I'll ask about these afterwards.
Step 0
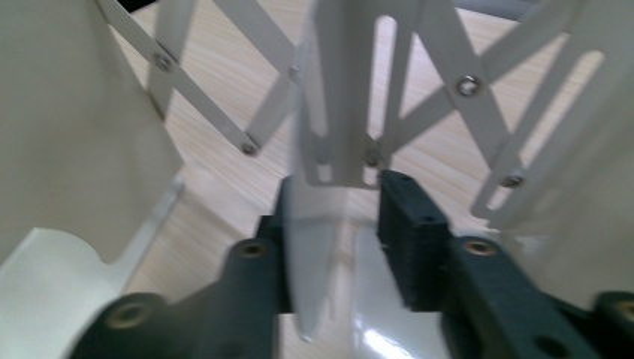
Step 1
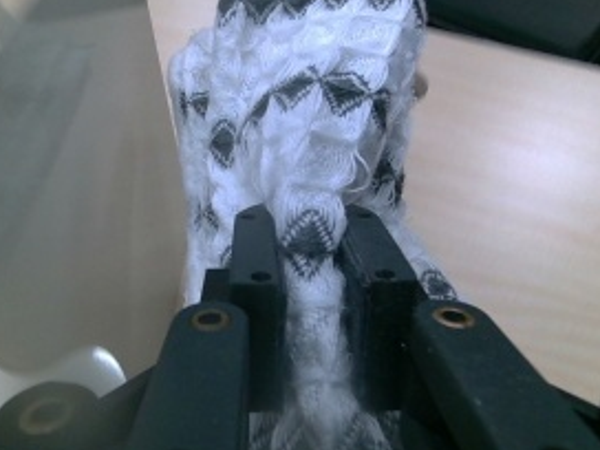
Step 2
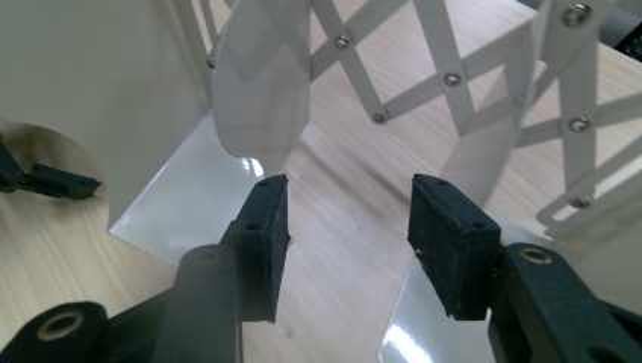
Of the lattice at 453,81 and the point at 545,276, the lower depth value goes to the point at 545,276.
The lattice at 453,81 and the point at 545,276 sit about 14.6 centimetres from each other.
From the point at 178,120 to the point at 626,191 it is 29.8 centimetres.
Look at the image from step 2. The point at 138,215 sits 24.1 centimetres from the camera.
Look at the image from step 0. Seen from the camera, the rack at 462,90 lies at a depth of 13.2 centimetres.
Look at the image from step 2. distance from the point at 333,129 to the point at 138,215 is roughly 16.9 centimetres
